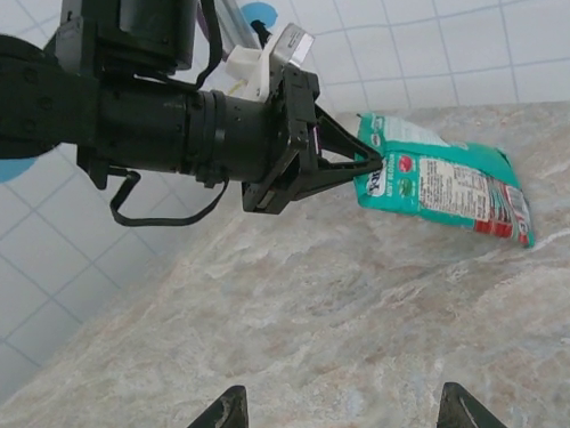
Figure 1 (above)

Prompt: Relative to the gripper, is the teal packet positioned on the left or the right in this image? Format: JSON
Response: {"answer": "right"}

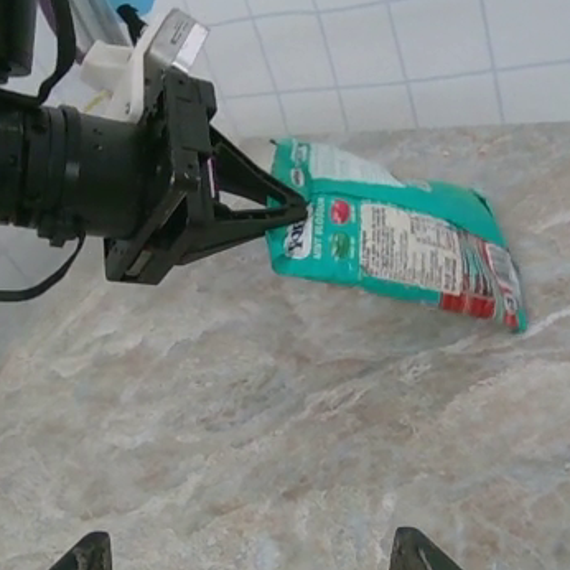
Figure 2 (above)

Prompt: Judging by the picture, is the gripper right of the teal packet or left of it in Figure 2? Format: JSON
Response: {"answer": "left"}

